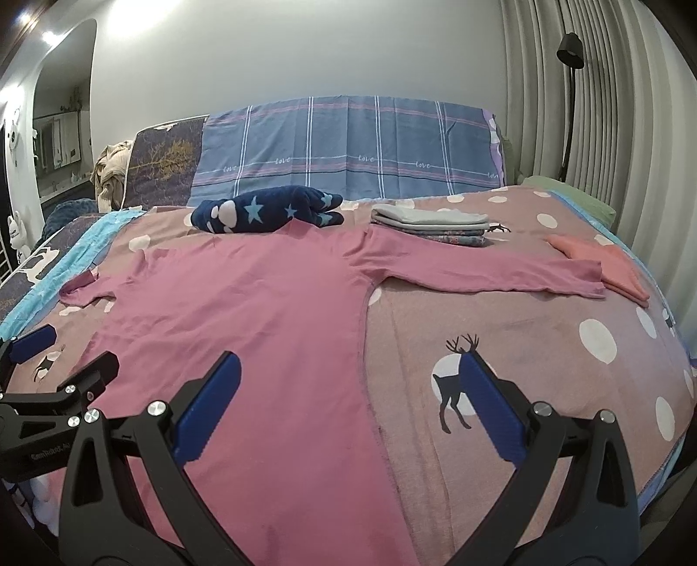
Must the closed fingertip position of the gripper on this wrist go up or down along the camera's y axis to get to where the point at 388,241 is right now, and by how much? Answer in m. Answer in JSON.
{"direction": "up", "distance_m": 0.093}

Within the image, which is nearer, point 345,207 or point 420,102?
point 345,207

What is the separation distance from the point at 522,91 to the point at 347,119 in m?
1.072

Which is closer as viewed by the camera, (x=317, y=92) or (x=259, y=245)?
(x=259, y=245)

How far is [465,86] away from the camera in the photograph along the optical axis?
3.655 ft

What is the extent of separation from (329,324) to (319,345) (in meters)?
0.033

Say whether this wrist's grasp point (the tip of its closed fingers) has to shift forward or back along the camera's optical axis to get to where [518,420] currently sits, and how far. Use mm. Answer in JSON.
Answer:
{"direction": "back", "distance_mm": 69}

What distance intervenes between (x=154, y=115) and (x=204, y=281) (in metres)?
1.447

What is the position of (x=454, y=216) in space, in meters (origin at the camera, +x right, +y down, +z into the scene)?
(0.197, -0.114, 0.470)

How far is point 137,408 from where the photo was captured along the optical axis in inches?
6.79

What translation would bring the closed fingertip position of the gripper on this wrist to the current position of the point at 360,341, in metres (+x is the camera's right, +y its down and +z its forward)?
(0.011, 0.029, 0.141)

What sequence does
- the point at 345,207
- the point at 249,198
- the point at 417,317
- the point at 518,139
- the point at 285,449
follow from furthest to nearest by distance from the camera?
the point at 518,139
the point at 345,207
the point at 249,198
the point at 417,317
the point at 285,449

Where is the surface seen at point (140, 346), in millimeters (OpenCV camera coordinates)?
(-246, 82, 239)

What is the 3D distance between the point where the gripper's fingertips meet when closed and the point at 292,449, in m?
0.106

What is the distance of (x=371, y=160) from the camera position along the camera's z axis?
106.3 cm

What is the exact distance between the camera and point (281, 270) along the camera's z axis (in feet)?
1.288

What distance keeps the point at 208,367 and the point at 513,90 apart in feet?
6.055

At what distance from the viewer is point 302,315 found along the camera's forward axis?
303 millimetres

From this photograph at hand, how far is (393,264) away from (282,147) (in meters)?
0.918

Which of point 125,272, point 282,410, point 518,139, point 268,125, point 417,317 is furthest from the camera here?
point 518,139

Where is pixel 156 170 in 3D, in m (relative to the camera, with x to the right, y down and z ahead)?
(-0.960, -0.533, 1.012)

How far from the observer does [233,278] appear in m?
0.374

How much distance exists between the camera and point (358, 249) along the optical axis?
444 millimetres

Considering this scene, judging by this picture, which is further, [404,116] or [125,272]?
[404,116]

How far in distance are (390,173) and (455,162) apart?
0.332m

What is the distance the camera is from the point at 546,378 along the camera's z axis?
7.90 inches

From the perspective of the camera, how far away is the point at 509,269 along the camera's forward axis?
35.3 cm
